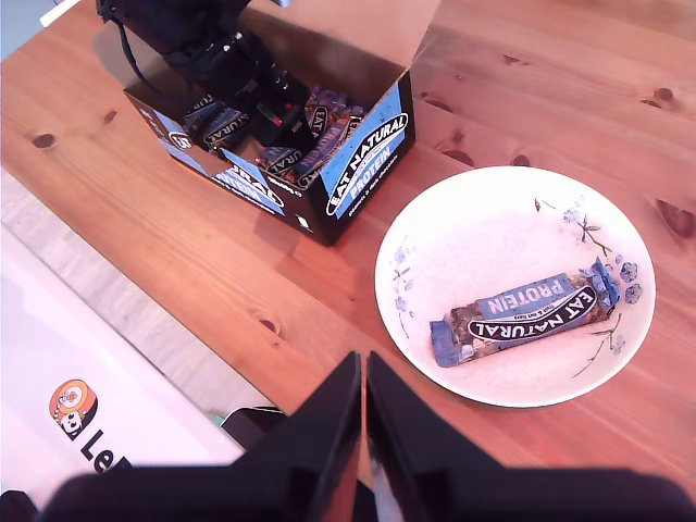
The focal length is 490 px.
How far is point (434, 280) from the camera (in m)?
0.396
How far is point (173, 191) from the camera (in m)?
0.507
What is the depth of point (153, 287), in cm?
45.4
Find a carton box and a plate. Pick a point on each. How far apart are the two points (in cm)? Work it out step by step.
Carton box: at (353, 48), depth ≈ 43.5 cm
Plate: at (492, 231), depth ≈ 40.7 cm
Gap in the image plane ≈ 19.9 cm
Depth gap = 43.5 − 40.7 = 2.8 cm
Total distance = √(gap in the image plane² + depth gap²) = √(19.9² + 2.8²) = 20.1 cm
